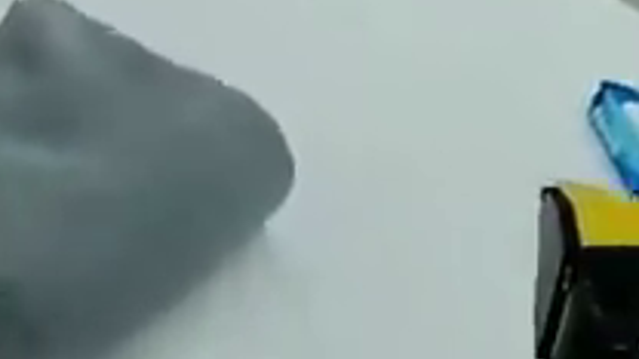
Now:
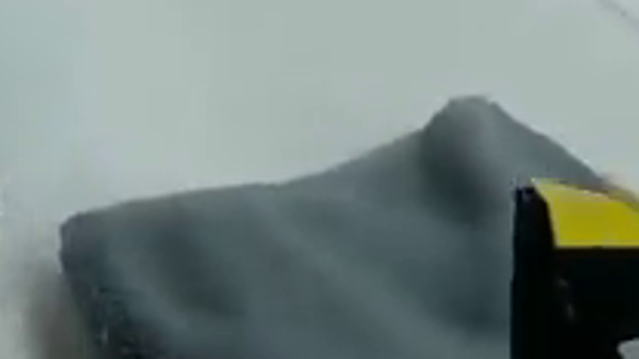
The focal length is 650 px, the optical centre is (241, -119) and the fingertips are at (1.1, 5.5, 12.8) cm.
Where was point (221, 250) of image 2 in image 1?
out of view
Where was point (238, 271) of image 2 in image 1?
out of view
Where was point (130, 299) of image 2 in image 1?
out of view
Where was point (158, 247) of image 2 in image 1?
out of view
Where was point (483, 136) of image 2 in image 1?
[44, 19]
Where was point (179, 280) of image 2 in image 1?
out of view
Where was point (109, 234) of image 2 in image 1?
out of view
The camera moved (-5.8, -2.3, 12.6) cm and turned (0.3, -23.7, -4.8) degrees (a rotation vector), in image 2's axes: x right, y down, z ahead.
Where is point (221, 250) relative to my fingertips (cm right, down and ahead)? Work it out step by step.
Same point in image 1: out of view, so can't triangulate
Depth ≈ 16.9 cm
Right of the camera ≈ -0.6 cm
Down from the camera ≈ 10.9 cm
From the fingertips = (right, down, depth) - fingertips = (-0.6, 10.9, 16.9) - (1.1, 5.5, 12.8) = (-1.7, 5.4, 4.1) cm
Between the fingers? no
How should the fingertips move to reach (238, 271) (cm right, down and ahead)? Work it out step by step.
Same point in image 1: out of view, so can't triangulate
Depth ≈ 16.4 cm
Right of the camera ≈ -0.1 cm
Down from the camera ≈ 11.3 cm
From the fingertips = (right, down, depth) - fingertips = (-0.1, 11.3, 16.4) - (1.1, 5.5, 12.8) = (-1.2, 5.8, 3.6) cm
Between the fingers? no
